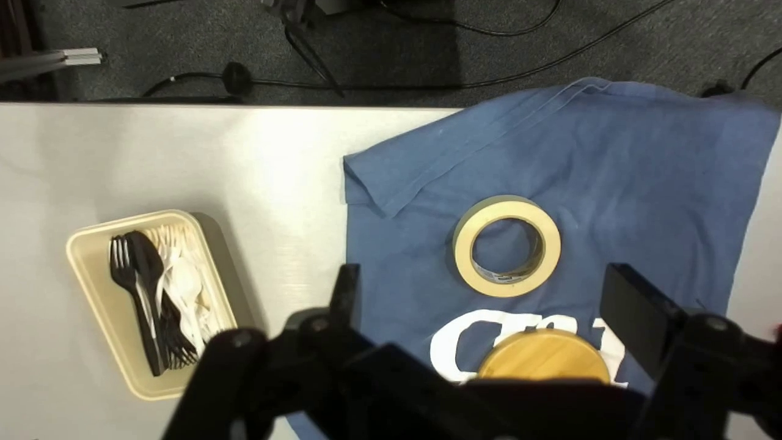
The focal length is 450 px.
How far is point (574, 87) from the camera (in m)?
0.456
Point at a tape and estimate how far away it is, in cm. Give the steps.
Pixel: (506, 285)
Edge pixels: (455, 257), (559, 234)
Size in pixels = sqrt((559 - 455)^2 + (257 - 234)^2) = 107 px
Actual size ≈ 11.2 cm
Depth = focal length * actual size / size in pixels = 450 * 11.2 / 107 = 47.1 cm
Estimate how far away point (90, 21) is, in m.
1.226
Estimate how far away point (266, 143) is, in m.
0.490
